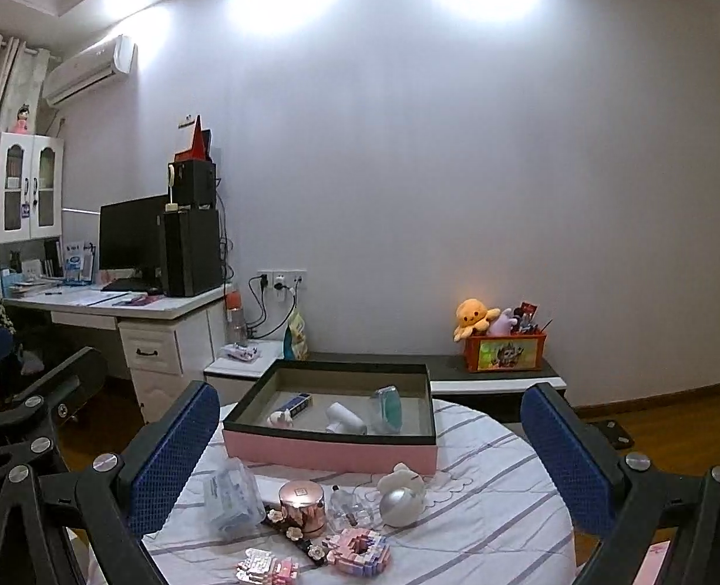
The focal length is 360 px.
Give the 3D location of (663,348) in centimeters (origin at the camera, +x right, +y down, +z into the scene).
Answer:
(164.7, 32.0, 143.6)

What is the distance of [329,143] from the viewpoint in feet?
4.90

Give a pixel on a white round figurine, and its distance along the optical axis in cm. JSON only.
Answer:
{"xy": [401, 495], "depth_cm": 31.9}

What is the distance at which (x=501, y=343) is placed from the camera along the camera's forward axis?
1350 mm

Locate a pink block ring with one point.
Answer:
[360, 551]

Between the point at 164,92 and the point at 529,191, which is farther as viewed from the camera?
the point at 164,92

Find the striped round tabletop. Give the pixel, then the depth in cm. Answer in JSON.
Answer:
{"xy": [493, 545], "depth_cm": 27.1}

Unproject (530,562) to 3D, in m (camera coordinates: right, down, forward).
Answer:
(0.155, 0.253, 0.239)

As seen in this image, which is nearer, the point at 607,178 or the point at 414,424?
the point at 414,424

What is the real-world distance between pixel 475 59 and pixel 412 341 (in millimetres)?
1337

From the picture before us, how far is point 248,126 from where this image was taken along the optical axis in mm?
1526

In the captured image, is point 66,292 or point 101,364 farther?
point 66,292

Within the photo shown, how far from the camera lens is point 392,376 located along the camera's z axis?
61.9cm

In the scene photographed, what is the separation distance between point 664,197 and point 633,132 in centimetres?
36.4

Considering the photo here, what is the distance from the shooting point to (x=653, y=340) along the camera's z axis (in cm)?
143.9

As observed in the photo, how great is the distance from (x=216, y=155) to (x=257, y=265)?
1.913 feet

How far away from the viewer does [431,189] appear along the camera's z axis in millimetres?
1473

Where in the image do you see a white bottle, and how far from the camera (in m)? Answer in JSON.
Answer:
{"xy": [346, 419], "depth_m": 0.456}

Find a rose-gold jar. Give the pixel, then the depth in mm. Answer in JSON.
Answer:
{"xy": [305, 507], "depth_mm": 299}

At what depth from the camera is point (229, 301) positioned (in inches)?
61.23

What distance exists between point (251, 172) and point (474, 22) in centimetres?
129.3

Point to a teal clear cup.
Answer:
(387, 408)

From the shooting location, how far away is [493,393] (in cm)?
122.8
